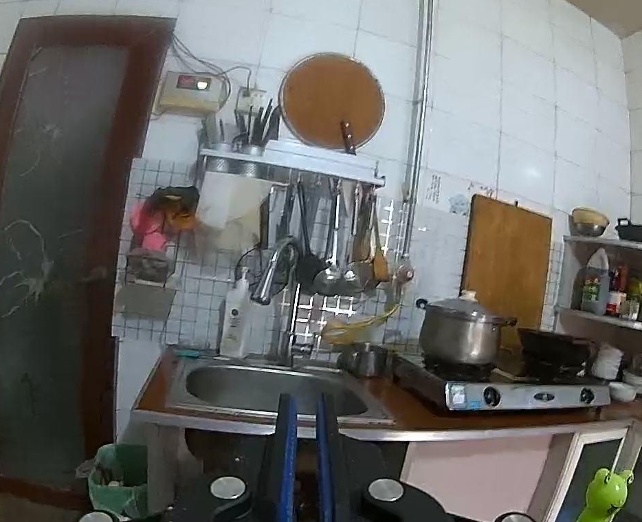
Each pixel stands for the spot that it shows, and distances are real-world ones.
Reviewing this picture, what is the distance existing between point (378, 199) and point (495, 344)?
632 mm

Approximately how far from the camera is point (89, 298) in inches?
50.07

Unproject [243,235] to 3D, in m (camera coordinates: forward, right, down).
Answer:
(1.255, -0.230, -0.078)

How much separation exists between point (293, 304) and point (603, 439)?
1126mm

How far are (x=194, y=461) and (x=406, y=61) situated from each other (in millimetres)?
1532

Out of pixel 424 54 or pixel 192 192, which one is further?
pixel 424 54

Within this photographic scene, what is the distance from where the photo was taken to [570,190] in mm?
1703

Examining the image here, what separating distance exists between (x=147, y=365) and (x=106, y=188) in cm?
61.1

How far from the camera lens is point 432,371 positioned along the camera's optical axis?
3.661 feet

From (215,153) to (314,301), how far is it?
0.559 meters

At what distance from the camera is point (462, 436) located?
913mm

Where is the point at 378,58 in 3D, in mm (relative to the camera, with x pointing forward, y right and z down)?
(1472, 219, -770)

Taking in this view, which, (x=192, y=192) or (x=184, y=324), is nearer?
(x=192, y=192)

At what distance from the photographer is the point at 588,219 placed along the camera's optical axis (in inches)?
62.59

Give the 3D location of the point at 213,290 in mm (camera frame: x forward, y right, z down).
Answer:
(1342, -347, 92)

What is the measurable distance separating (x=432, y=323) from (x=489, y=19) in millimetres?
1420

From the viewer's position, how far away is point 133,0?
1.257 meters

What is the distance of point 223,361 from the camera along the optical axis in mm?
1236

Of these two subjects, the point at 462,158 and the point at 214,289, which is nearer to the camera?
the point at 214,289

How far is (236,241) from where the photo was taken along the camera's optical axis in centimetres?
125.6

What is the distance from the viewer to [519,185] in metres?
1.624
